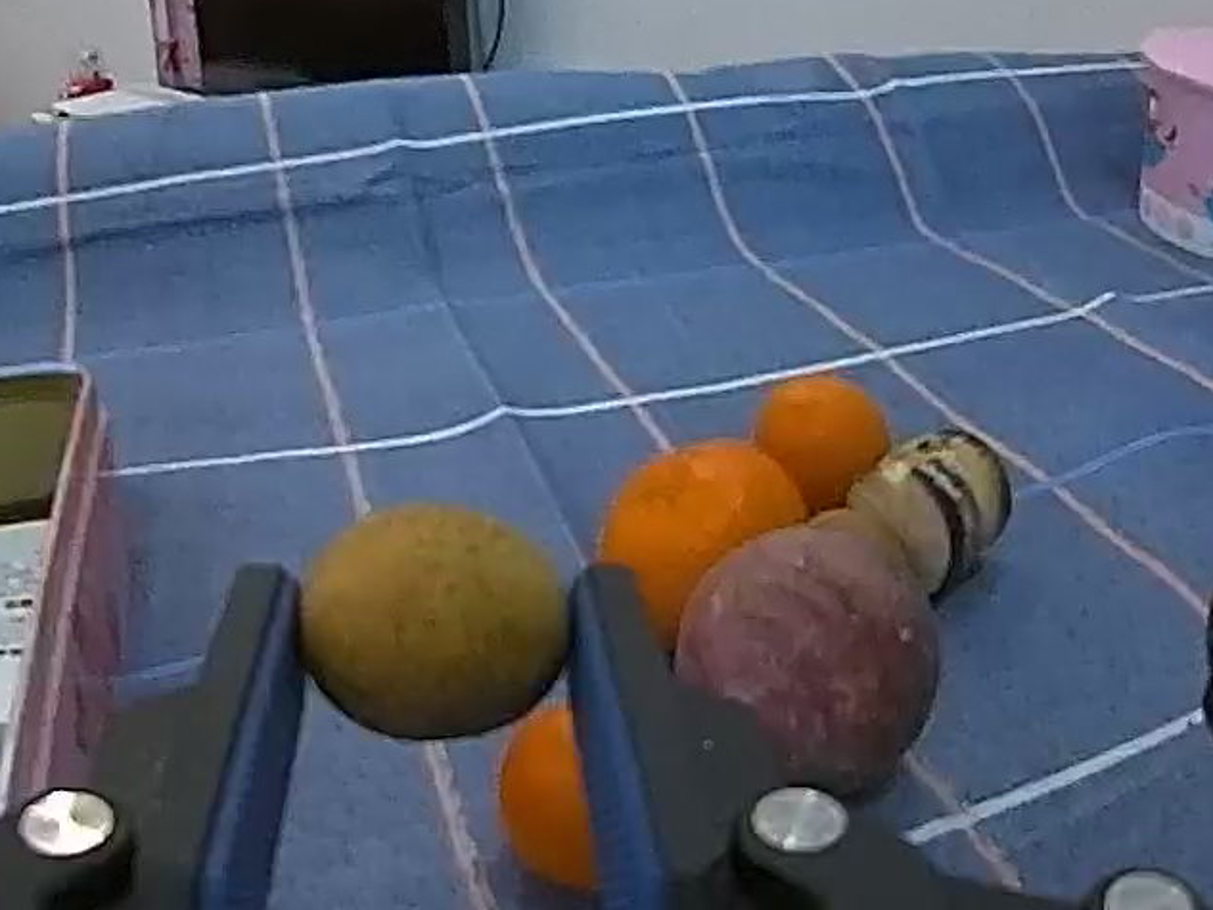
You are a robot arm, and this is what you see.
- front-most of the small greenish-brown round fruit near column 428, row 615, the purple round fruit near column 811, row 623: the small greenish-brown round fruit
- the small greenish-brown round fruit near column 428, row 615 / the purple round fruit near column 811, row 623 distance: 4.0 inches
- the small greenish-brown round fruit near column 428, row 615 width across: 1.0 inches
